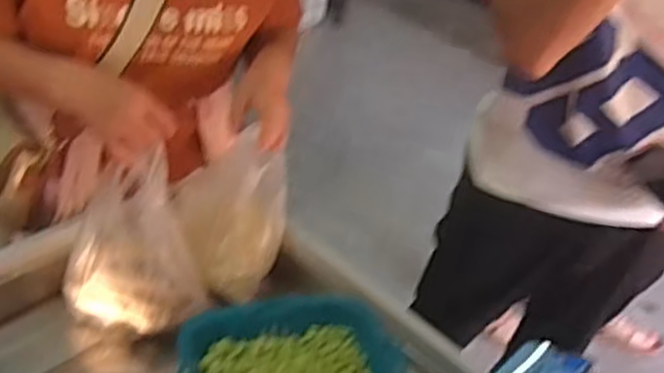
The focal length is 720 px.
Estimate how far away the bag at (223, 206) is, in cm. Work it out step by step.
Edge pixels: (245, 129), (244, 302)
True size ≈ 21.7 cm
Apparent size = √((245 − 244)² + (302 − 129)²) = 173 px
Distance from the camera = focal length × true size ÷ apparent size = 720 × 21.7 ÷ 173 = 90.3 cm
